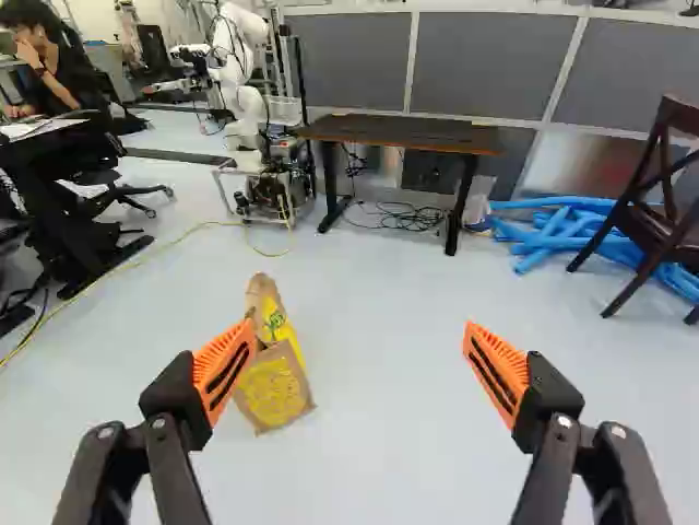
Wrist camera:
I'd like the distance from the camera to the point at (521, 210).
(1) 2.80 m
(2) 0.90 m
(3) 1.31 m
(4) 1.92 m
(4)
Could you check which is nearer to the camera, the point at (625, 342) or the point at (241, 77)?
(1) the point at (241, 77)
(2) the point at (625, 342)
(2)
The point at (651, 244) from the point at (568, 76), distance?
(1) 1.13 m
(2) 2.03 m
(1)
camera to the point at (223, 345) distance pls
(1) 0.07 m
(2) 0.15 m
(2)
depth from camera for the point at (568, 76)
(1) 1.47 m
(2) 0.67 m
(1)
